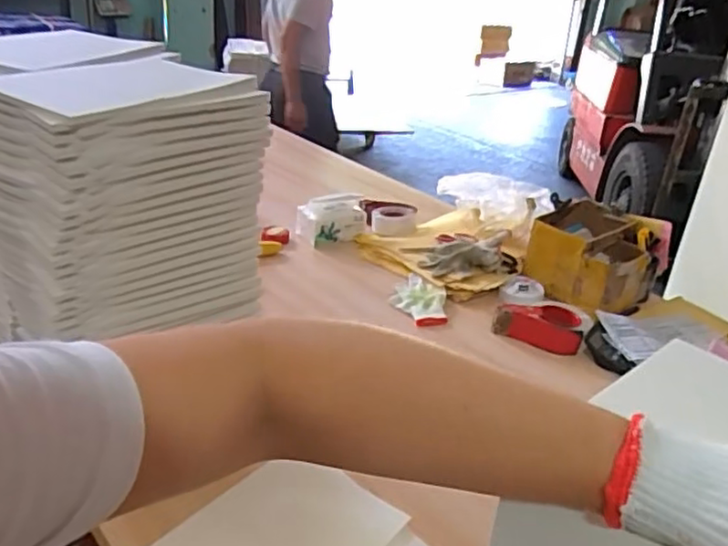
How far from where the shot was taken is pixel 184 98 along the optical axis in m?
0.72

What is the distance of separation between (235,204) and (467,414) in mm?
583

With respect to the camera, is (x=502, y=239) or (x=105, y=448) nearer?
(x=105, y=448)

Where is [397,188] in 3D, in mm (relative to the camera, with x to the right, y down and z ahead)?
(97, -247, 1930)

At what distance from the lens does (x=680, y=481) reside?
27.3 centimetres

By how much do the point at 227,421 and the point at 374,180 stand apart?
172.3 centimetres

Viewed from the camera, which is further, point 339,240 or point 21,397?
point 339,240

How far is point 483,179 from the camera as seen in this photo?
166.7 centimetres

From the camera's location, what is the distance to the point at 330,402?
327 mm

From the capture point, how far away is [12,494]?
0.797 ft

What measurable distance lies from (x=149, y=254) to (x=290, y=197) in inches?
45.12

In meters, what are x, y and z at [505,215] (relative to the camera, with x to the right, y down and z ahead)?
(0.331, -0.135, 1.542)

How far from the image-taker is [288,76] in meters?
2.81

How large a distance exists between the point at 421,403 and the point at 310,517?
18.85 inches

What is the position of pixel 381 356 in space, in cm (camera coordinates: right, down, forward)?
(0.9, 4.2, 32.9)

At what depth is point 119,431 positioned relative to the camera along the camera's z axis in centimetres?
27.7

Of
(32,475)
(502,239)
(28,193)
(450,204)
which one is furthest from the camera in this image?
(450,204)

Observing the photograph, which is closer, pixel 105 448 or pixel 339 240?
pixel 105 448

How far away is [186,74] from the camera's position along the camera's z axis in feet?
2.88

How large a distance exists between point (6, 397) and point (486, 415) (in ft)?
0.67

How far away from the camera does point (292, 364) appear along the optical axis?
33.2 cm

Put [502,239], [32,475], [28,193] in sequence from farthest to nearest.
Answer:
[502,239]
[28,193]
[32,475]
